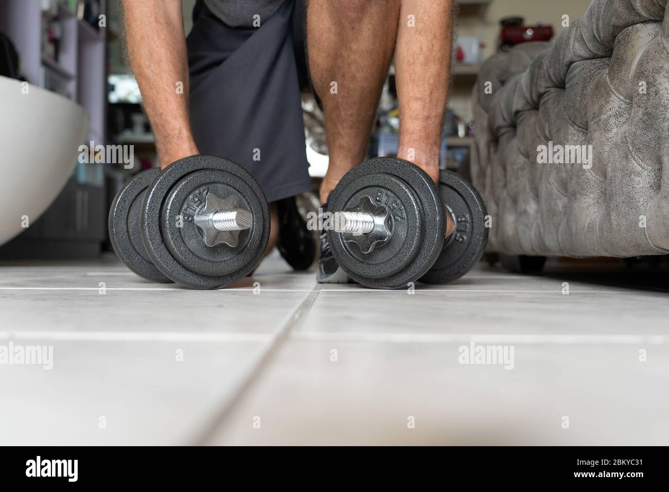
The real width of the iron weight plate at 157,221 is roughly 19 centimetres.
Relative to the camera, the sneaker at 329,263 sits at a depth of 154 centimetres.
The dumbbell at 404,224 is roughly 18 centimetres across.
